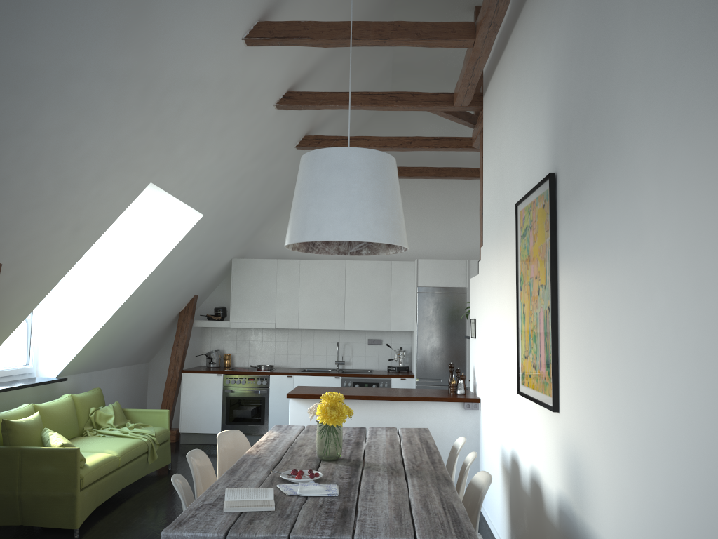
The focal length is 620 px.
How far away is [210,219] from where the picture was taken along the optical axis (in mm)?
6451

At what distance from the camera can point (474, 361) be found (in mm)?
5754

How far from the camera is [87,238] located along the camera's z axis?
181 inches

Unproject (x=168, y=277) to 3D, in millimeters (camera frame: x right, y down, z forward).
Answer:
(-2050, 87, 6697)

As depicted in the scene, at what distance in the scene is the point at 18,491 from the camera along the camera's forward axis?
4.43 metres

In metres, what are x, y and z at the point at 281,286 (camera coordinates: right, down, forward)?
(-1.01, 0.22, 8.14)

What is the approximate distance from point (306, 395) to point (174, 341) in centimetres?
320

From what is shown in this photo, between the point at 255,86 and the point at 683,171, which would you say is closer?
the point at 683,171

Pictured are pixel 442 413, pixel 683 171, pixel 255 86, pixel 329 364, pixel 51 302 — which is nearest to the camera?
pixel 683 171

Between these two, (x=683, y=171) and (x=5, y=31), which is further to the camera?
(x=5, y=31)

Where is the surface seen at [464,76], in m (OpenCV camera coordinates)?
(0.83, -1.52, 4.90)

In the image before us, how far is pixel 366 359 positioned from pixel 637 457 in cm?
645

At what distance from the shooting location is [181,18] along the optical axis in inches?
142

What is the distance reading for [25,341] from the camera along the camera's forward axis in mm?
30221

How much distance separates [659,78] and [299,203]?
1.88 metres

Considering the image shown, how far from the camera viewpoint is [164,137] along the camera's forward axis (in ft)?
14.6

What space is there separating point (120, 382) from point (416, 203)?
450 centimetres

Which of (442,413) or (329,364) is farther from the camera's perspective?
(329,364)

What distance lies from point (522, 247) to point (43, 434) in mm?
3811

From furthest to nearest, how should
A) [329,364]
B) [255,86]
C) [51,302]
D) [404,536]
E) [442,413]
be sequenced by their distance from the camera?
[329,364] > [51,302] > [442,413] > [255,86] > [404,536]

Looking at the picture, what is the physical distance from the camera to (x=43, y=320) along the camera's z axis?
617 cm

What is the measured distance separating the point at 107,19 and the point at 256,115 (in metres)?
2.39

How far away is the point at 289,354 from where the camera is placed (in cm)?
851
